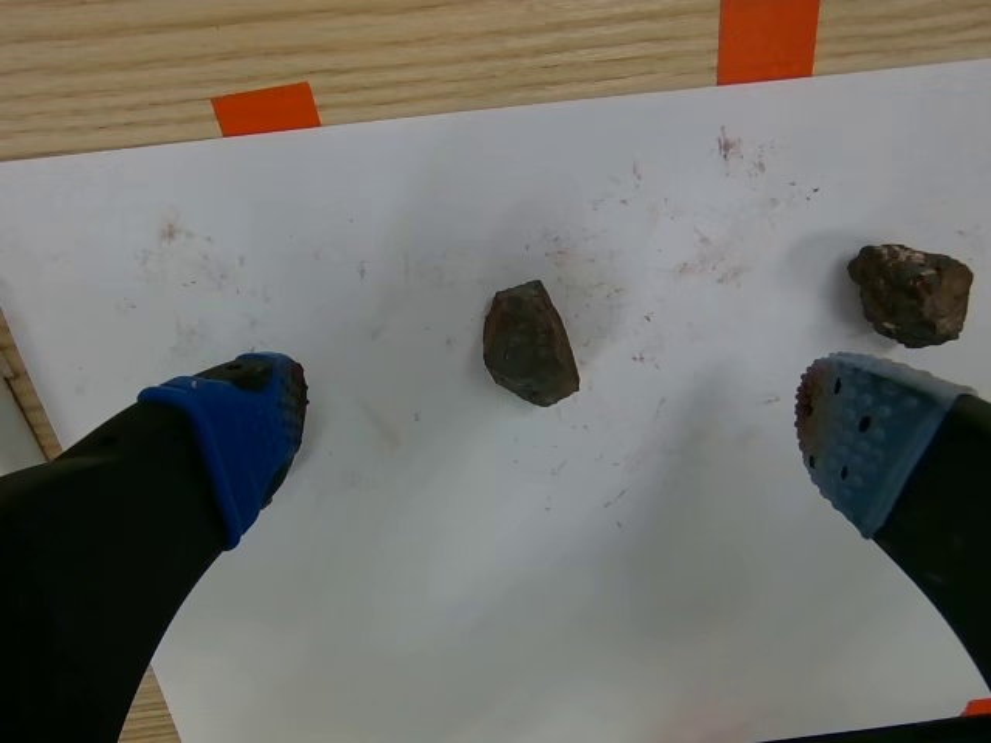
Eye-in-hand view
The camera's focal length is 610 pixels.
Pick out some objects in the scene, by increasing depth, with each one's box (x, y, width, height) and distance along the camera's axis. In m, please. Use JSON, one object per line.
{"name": "orange tape piece", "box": [717, 0, 102, 85], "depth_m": 0.124}
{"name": "orange tape piece", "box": [211, 82, 110, 54], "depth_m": 0.124}
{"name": "dark brown rock", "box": [483, 280, 96, 127], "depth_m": 0.126}
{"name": "dark brown rock", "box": [847, 245, 127, 103], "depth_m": 0.127}
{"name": "white paper sheet", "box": [0, 62, 991, 681], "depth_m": 0.175}

